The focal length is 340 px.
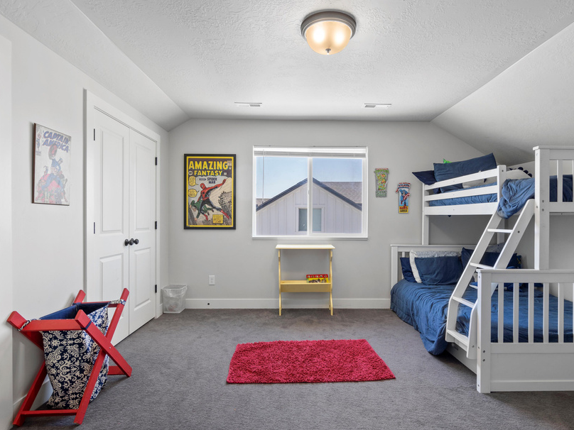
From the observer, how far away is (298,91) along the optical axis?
3249 mm

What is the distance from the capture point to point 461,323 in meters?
2.56

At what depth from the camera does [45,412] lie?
1885mm

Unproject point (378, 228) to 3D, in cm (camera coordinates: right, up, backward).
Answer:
(114, -17, -422)

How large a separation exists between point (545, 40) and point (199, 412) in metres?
3.13

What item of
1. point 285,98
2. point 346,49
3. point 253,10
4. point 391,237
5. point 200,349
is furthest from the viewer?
point 391,237

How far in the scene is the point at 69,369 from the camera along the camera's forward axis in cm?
198

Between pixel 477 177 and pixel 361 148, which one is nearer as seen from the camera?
pixel 477 177

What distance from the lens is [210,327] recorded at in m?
3.50

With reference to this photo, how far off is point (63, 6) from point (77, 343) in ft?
6.13

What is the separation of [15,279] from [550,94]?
150 inches

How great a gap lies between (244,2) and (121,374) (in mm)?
2510

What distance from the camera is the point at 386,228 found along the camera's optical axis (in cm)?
421

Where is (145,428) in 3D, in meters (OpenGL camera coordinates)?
(-0.74, -1.12, -1.83)

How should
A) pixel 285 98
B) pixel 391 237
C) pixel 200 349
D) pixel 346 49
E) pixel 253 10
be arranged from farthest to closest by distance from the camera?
pixel 391 237 → pixel 285 98 → pixel 200 349 → pixel 346 49 → pixel 253 10

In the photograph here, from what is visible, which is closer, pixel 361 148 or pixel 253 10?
pixel 253 10

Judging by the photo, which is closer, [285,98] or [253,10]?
[253,10]

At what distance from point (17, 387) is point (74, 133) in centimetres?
160

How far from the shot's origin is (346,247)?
4220 mm

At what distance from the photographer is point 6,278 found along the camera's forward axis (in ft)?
5.99

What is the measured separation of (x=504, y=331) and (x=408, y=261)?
5.67 feet

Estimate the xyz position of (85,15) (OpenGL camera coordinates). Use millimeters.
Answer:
(-1168, 1165, -2041)

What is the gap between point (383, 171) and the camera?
165 inches
